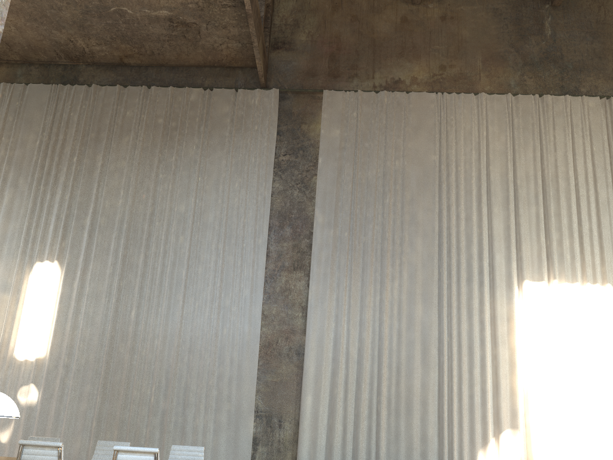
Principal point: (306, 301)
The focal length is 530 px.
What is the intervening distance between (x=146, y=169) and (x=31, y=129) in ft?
9.52

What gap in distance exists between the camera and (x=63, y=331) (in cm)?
1046

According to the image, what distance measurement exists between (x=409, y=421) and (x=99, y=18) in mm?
10233

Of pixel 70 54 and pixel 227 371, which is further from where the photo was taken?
pixel 70 54

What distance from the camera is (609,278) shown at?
10241 millimetres

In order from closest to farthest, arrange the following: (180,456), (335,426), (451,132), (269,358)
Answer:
(180,456), (335,426), (269,358), (451,132)

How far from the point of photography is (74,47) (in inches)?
463

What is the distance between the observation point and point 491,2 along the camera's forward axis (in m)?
12.3

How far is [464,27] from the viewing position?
477 inches

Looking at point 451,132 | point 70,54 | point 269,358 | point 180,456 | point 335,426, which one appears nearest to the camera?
point 180,456

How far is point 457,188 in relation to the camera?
10.9m

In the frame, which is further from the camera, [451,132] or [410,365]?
[451,132]

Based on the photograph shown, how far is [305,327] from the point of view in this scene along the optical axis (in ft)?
34.2

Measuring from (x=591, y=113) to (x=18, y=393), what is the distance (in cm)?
1302

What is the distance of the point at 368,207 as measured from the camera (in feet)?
35.5

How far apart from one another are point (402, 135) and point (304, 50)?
3172mm

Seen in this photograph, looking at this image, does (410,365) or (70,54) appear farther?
(70,54)

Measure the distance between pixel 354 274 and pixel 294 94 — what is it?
4.49 m

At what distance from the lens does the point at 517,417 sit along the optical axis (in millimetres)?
9617

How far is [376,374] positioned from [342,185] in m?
4.02

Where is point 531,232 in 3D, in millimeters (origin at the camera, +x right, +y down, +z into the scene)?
(4533, -1377, 10582)

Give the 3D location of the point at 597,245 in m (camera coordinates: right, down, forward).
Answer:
(5.80, -1.10, 10.48)

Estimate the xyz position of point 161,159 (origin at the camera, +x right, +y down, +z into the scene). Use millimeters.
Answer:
(-3133, -3079, 11402)
